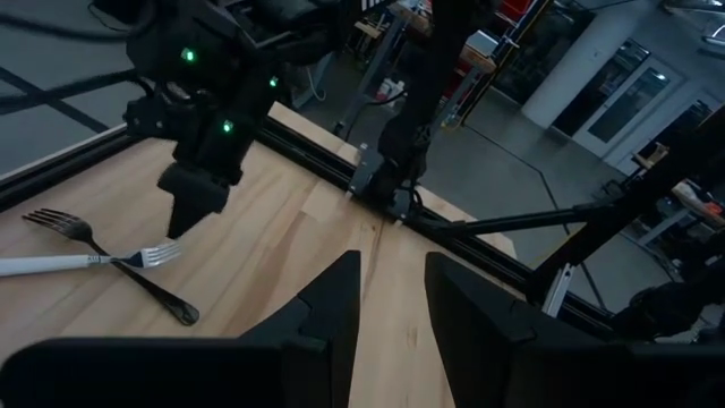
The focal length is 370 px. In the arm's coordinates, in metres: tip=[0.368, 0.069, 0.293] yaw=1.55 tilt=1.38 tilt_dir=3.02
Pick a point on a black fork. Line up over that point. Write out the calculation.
Black fork: at (64, 222)
Going straight down, the gripper lands: below the image
Error right in the image ≈ -0.222 m
Error up in the image ≈ 0.226 m
Image right, in the arm's axes = (cos(yaw), sin(yaw)) = (cos(1.55), sin(1.55)) = (0.021, 1.000)
Image up, in the arm's axes = (-sin(yaw), cos(yaw)) = (-1.000, 0.021)
Move = error right × image right + error up × image up = -0.222 × (0.021, 1.000) + 0.226 × (-1.000, 0.021) = (-0.231, -0.217) m
Goal = tip + move = (0.368, 0.069) + (-0.231, -0.217) = (0.137, -0.148) m
Length of the move = √((-0.231)² + (-0.217)²) = 0.317 m
Already lined up (within 0.02 m)? 0.317 ≥ 0.02, so no
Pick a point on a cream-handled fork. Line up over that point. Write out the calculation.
Cream-handled fork: at (152, 256)
Going straight down, the gripper lands: below the image
Error right in the image ≈ -0.133 m
Error up in the image ≈ 0.229 m
Image right, in the arm's axes = (cos(yaw), sin(yaw)) = (cos(1.55), sin(1.55)) = (0.021, 1.000)
Image up, in the arm's axes = (-sin(yaw), cos(yaw)) = (-1.000, 0.021)
Move = error right × image right + error up × image up = -0.133 × (0.021, 1.000) + 0.229 × (-1.000, 0.021) = (-0.232, -0.128) m
Goal = tip + move = (0.368, 0.069) + (-0.232, -0.128) = (0.136, -0.059) m
Length of the move = √((-0.232)² + (-0.128)²) = 0.265 m
Already lined up (within 0.02 m)? 0.265 ≥ 0.02, so no
